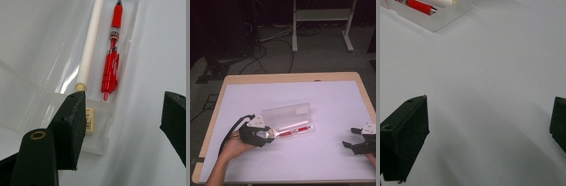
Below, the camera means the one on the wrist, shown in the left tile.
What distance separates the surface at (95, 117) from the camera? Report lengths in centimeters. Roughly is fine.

17 cm or so.

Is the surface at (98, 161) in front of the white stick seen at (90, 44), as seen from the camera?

Yes.

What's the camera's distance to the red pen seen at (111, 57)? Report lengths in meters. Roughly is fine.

About 0.19 m.

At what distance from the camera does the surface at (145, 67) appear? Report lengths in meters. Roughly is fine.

Roughly 0.19 m from the viewpoint.

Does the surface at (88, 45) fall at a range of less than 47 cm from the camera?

Yes.

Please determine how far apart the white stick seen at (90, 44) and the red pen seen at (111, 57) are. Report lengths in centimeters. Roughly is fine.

3 cm or so.

